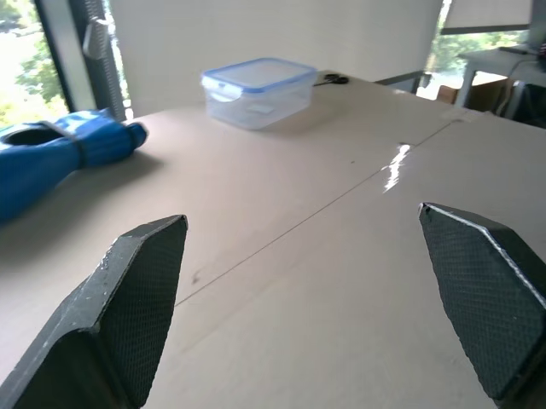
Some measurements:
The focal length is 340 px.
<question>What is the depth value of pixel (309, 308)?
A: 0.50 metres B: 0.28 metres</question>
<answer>B</answer>
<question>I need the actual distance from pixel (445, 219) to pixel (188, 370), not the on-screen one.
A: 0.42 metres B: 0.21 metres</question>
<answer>B</answer>
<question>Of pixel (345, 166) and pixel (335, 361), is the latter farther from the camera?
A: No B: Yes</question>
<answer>A</answer>
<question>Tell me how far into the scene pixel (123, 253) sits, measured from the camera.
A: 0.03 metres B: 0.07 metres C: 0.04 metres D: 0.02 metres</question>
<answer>B</answer>
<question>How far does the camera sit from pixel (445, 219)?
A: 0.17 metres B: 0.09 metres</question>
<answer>B</answer>
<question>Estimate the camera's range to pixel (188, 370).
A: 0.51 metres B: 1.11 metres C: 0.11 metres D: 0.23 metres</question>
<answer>D</answer>
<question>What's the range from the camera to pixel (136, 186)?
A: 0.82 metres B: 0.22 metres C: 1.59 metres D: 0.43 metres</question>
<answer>D</answer>
